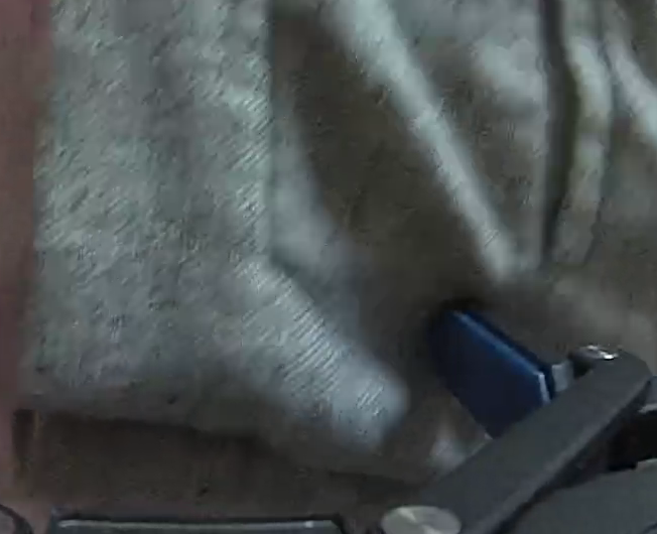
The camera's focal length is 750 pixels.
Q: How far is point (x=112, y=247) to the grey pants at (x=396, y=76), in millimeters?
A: Just about 59 mm.
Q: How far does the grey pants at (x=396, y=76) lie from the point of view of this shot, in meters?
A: About 0.133 m.
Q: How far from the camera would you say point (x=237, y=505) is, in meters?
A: Estimated at 0.151 m.
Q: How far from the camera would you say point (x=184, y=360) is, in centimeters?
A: 12.8 cm, roughly.
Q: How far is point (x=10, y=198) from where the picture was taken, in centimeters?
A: Looks like 13.6 cm.
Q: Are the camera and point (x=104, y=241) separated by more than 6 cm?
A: yes
